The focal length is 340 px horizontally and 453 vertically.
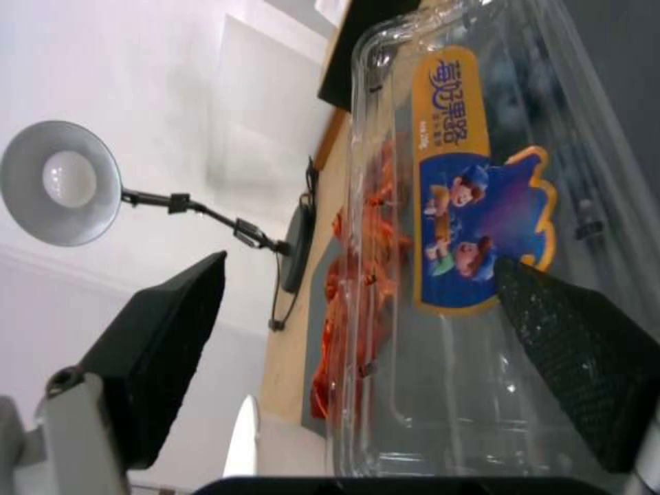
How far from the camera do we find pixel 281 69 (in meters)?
0.59

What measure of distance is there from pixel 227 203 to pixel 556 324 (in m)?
0.81

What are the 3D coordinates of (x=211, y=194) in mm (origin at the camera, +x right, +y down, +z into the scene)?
(-290, -98, 811)

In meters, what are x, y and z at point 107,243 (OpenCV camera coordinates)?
(-0.630, -0.009, 0.937)

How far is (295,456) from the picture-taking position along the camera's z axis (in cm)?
30.1

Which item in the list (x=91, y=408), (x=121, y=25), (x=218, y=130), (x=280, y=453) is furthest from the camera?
(x=218, y=130)

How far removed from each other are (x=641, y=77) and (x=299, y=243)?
0.53 meters

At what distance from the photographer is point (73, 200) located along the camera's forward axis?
43.6 cm

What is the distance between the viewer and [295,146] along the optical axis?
68.1cm

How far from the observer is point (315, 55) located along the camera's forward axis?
1.874 feet

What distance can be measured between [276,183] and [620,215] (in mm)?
693

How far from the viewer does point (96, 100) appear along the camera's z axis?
656 mm

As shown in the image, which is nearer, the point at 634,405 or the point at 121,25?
the point at 634,405

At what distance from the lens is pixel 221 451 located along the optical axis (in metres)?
1.08

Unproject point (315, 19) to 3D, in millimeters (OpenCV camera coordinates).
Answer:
(-27, -299, 580)

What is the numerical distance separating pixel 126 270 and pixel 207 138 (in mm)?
528

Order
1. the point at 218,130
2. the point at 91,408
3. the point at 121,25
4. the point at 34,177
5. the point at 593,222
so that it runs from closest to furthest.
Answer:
1. the point at 91,408
2. the point at 593,222
3. the point at 34,177
4. the point at 121,25
5. the point at 218,130

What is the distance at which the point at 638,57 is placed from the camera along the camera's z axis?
14.6cm

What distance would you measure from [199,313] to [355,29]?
375 millimetres

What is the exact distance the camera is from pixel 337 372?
32.4 centimetres

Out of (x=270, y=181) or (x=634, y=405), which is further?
(x=270, y=181)

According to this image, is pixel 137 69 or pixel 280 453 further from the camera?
pixel 137 69

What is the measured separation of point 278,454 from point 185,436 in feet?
3.07
